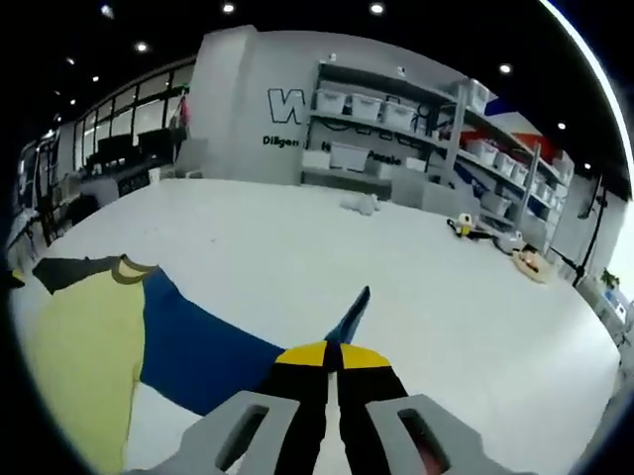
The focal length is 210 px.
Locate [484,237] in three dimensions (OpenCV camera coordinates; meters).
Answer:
(0.630, -0.040, 0.676)

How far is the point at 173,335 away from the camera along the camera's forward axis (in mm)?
197

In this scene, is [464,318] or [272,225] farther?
[272,225]

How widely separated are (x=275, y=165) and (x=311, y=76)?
1.242 meters

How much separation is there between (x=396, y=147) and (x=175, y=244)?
2584mm

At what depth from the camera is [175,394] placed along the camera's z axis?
0.442 ft

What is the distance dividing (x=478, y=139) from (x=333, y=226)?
3.093 metres

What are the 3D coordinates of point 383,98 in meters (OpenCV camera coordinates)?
(0.678, -1.826, 2.026)

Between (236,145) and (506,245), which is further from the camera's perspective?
(236,145)

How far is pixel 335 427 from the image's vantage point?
6.01 inches

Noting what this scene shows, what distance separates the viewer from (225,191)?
75.7 centimetres

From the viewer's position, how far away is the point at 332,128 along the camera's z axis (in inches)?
87.08

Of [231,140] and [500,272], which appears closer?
[500,272]

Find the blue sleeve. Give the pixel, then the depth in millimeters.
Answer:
[208, 340], 211 millimeters

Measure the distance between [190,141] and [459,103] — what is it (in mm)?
2959

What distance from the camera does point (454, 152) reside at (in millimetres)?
1714

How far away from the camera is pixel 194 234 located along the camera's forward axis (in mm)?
431

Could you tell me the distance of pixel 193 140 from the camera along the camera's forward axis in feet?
5.898
